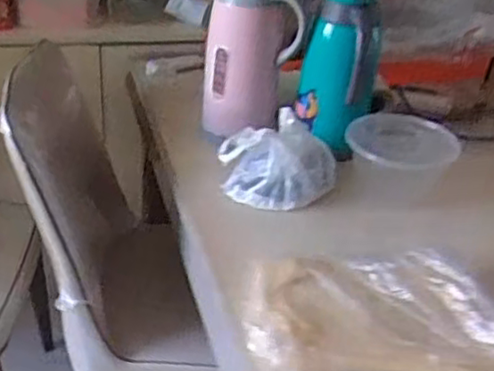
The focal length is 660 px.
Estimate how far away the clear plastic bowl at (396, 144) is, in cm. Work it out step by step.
Edge pixels: (345, 133), (461, 151)
Physical size ≈ 18.9 cm
Size in the image = √((461 - 345)² + (151 - 133)²) = 117 px
Depth = focal length · physical size / size in the image = 660 · 18.9 / 117 = 106.6 cm
